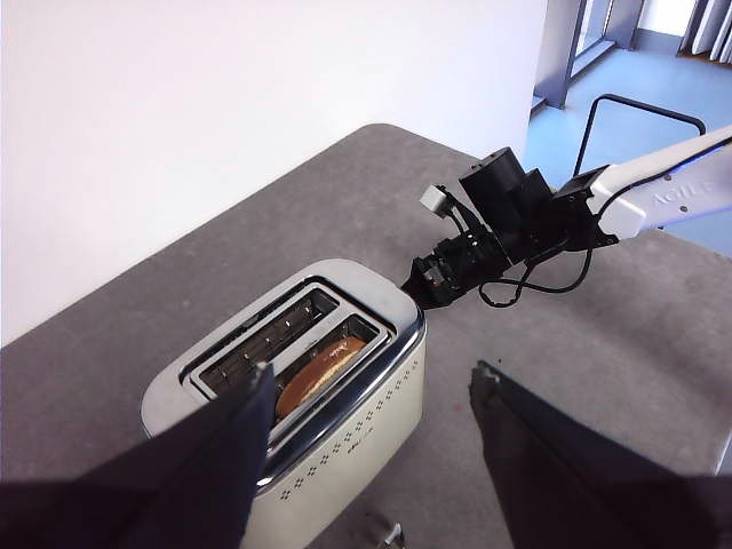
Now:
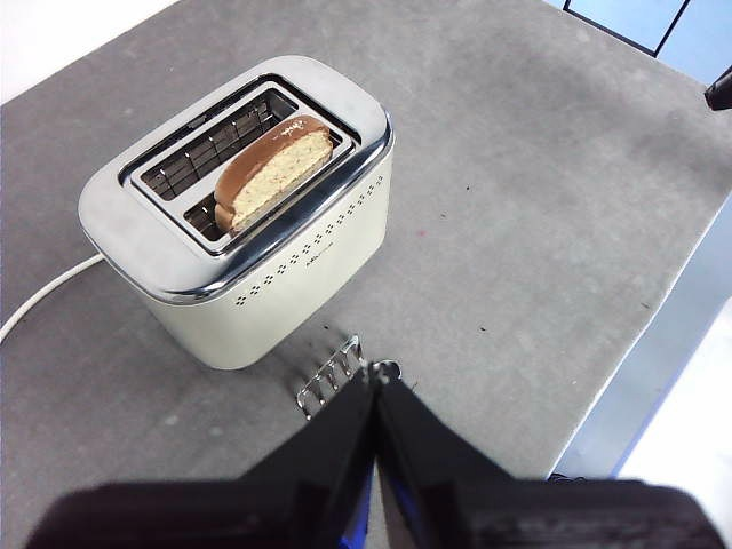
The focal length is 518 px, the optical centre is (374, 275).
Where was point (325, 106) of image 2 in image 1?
[363, 301]
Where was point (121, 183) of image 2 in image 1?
[181, 382]
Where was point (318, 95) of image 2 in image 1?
[356, 292]
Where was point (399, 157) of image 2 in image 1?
[432, 332]
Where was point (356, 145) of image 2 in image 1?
[392, 336]
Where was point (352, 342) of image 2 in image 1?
[395, 532]
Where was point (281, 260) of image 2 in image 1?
[325, 450]
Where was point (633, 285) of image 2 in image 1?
[681, 458]
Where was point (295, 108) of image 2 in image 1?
[337, 304]
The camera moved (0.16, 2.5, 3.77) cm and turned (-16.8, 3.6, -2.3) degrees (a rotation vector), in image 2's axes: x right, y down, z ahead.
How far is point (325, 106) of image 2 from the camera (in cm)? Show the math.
Same point in image 1: (363, 301)
Lens distortion: small
With the camera's turn undone = (363, 301) rotated by (16.8, -3.6, 2.3) degrees = (331, 145)
Shift in y = 145 − 106 = 39 px
Pixels from centre = 145 − 275 = -130 px
Depth = (focal length × move down − pixels from centre × move ahead) / shift = (518 × 2.5 − (-130) × 3.77) / 39 = (1295 − (-490.1)) / 39 = 1785.1 / 39 = 45.8 cm
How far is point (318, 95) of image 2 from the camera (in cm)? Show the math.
Same point in image 1: (356, 292)
Lens distortion: small
With the camera's turn undone = (356, 292) rotated by (16.8, -3.6, 2.3) degrees = (324, 135)
Shift in y = 135 − 95 = 40 px
Pixels from centre = 135 − 275 = -140 px
Depth = (focal length × move down − pixels from centre × move ahead) / shift = (518 × 2.5 − (-140) × 3.77) / 40 = (1295 − (-527.8)) / 40 = 1822.8 / 40 = 45.6 cm
